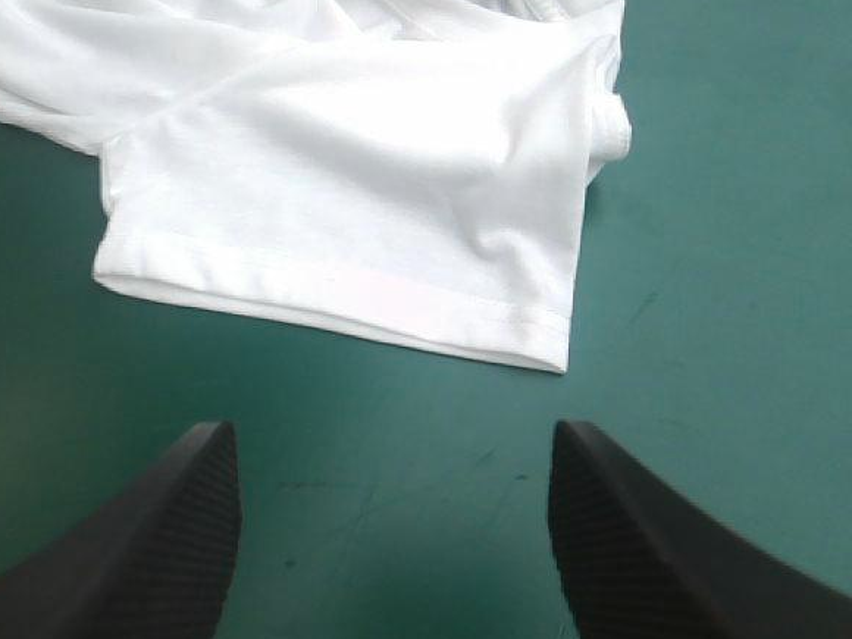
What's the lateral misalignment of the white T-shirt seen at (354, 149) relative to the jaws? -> Estimate: 12 millimetres to the left.
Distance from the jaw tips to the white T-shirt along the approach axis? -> Estimated 194 millimetres.
